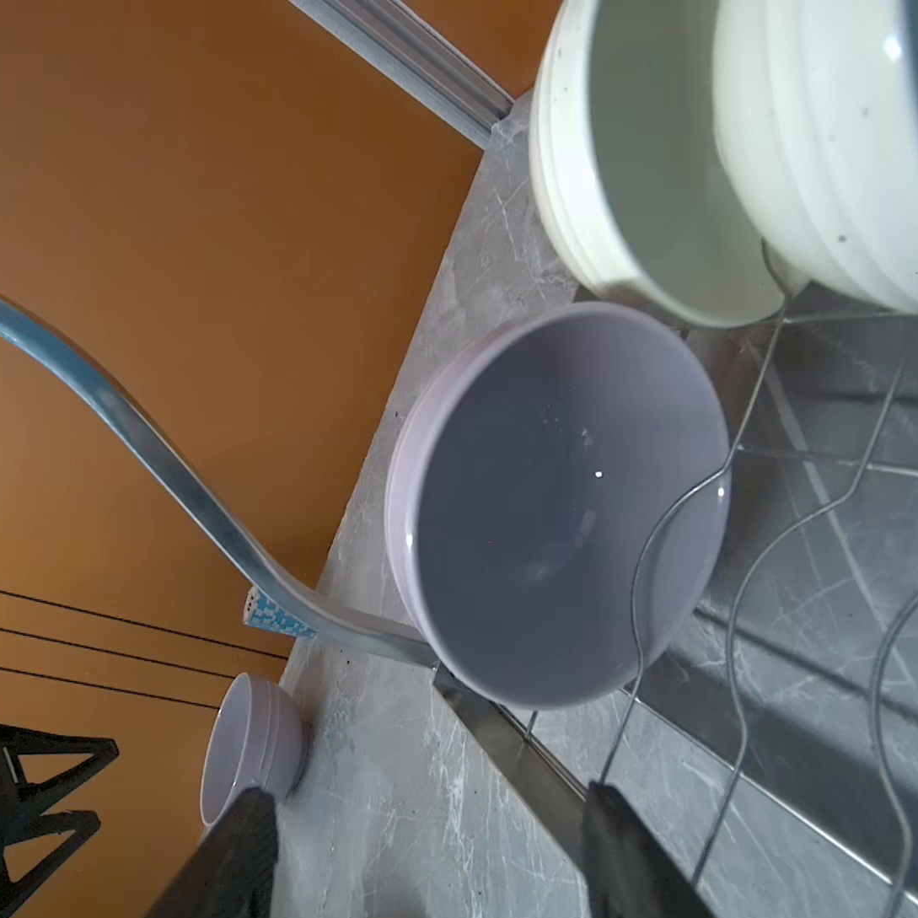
fingertip distance (the dish rack at pixel (399,647)) ... 13.4 cm.
fingertip distance (the bowl at pixel (562,430)) ... 13.8 cm.
